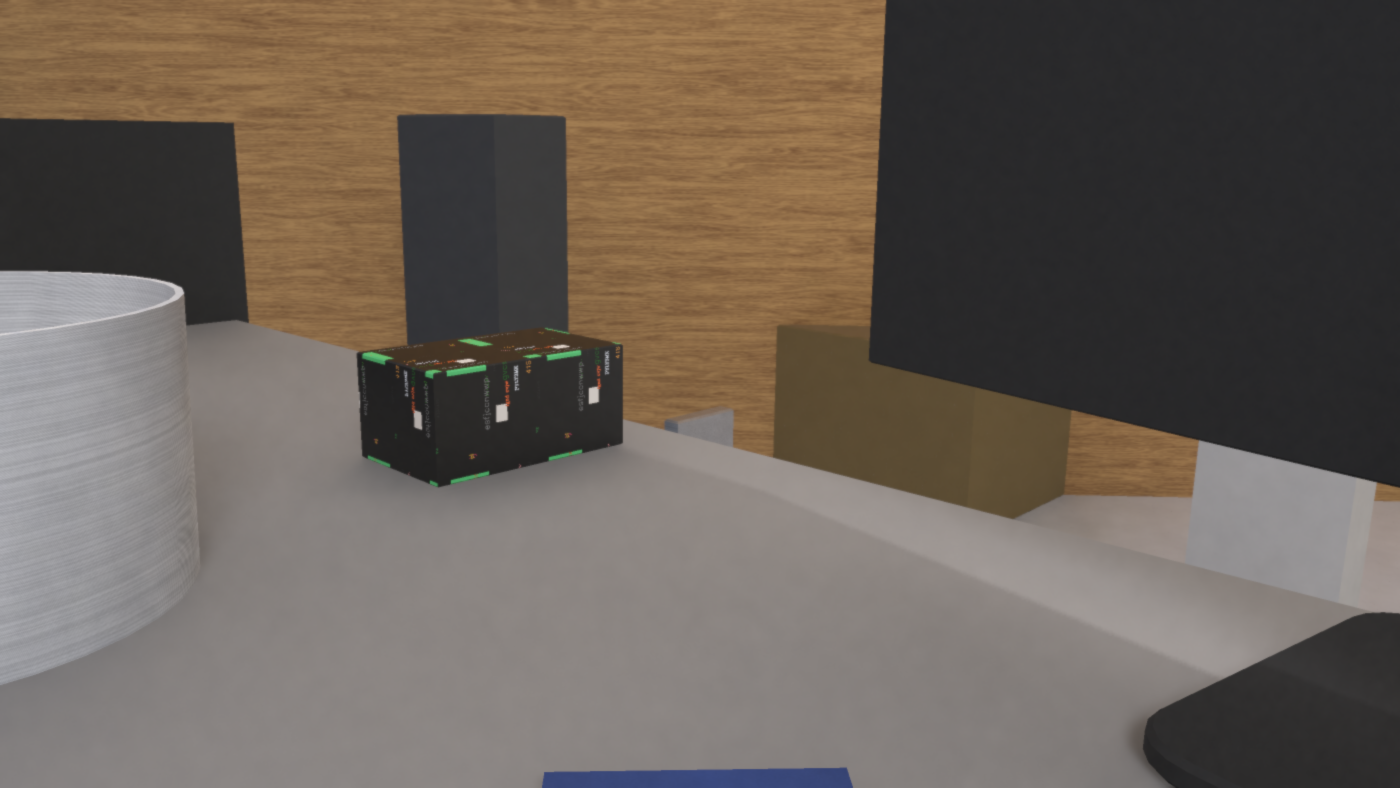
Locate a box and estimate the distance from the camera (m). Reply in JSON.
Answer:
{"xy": [489, 403], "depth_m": 0.595}

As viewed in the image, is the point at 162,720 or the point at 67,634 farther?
the point at 67,634

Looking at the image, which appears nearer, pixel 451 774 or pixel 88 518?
pixel 451 774

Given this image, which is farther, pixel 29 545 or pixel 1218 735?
pixel 29 545

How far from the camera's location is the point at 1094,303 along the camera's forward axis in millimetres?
414

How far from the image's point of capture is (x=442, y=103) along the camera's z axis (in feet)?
9.475

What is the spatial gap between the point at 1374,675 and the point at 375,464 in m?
0.475

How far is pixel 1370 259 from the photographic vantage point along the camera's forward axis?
33.5 centimetres

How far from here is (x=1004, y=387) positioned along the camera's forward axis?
1.483 feet

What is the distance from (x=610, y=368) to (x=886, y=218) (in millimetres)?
215

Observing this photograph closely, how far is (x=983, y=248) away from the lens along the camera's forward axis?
452mm

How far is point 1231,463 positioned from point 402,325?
220.3cm

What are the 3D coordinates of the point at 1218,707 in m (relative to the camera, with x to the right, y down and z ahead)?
(0.159, 0.096, 0.346)

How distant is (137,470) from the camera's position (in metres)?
0.404

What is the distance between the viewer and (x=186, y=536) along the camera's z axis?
1.455ft

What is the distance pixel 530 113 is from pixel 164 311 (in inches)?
101.50

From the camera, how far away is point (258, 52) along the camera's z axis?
2.870 metres

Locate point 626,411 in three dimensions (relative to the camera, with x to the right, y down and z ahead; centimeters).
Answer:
(-19.9, 4.7, 305.8)
